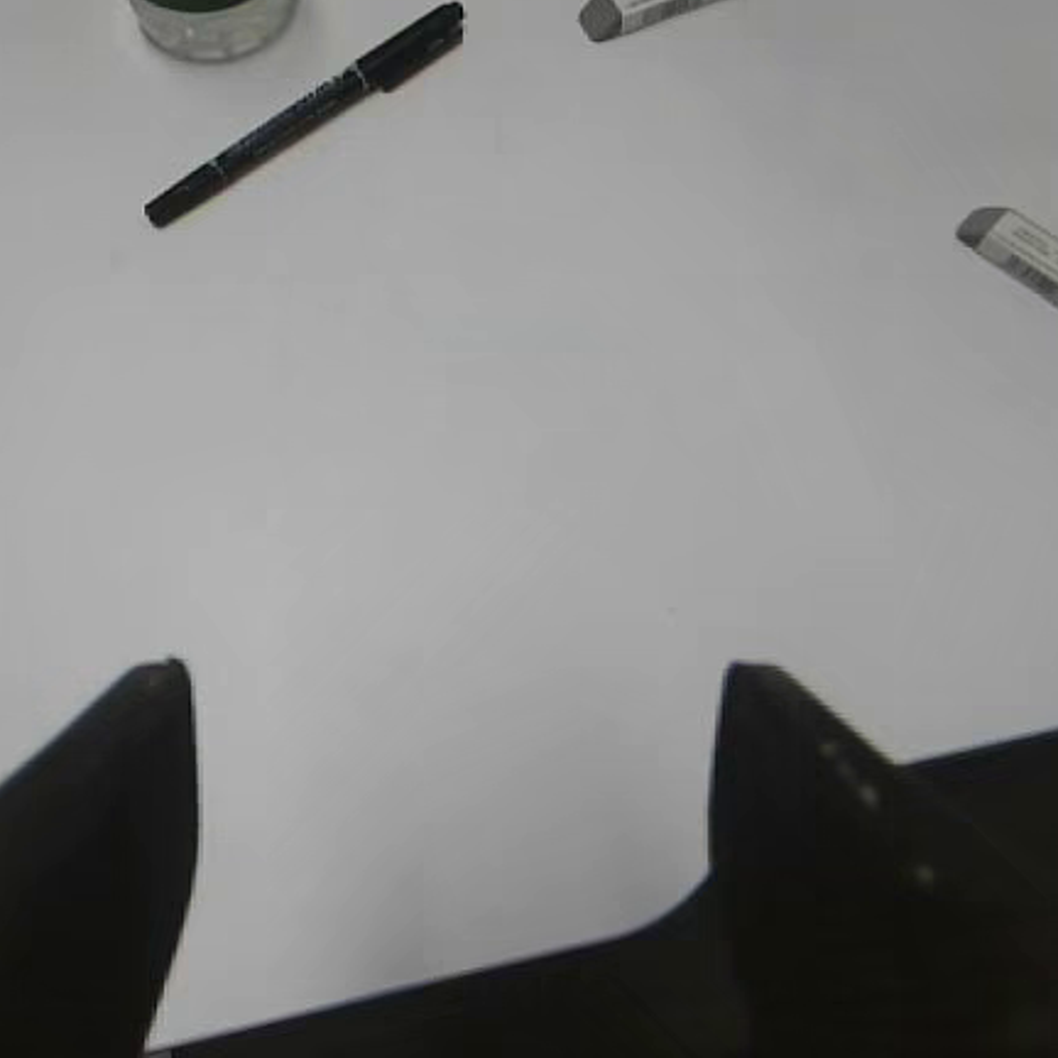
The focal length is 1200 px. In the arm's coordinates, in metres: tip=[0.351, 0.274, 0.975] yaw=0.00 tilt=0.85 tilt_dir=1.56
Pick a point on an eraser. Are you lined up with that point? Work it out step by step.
Eraser: at (1051, 268)
Spot straight below the gripper: (426, 933)
Gap right in the image ≈ 0.199 m
Gap up in the image ≈ 0.200 m
Image right, in the arm's axes = (cos(yaw), sin(yaw)) = (cos(0.00), sin(0.00)) = (1.000, 0.000)
Image up, in the arm's axes = (-sin(yaw), cos(yaw)) = (0.000, 1.000)
Move = gap right × image right + gap up × image up = 0.199 × (1.000, 0.000) + 0.200 × (0.000, 1.000) = (0.199, 0.200) m
Goal = tip + move = (0.351, 0.274) + (0.199, 0.200) = (0.550, 0.474) m
Length of the move = √(0.199² + 0.200²) = 0.282 m
Lined up (within 0.02 m)? 0.282 ≥ 0.02, so no
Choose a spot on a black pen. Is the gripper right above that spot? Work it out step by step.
Black pen: at (432, 35)
Spot straight below the gripper: (426, 933)
Gap right in the image ≈ -0.001 m
Gap up in the image ≈ 0.302 m
Image right, in the arm's axes = (cos(yaw), sin(yaw)) = (cos(0.00), sin(0.00)) = (1.000, 0.000)
Image up, in the arm's axes = (-sin(yaw), cos(yaw)) = (0.000, 1.000)
Move = gap right × image right + gap up × image up = -0.001 × (1.000, 0.000) + 0.302 × (0.000, 1.000) = (-0.001, 0.302) m
Goal = tip + move = (0.351, 0.274) + (-0.001, 0.302) = (0.350, 0.576) m
Length of the move = √((-0.001)² + 0.302²) = 0.302 m
Lined up (within 0.02 m)? 0.302 ≥ 0.02, so no
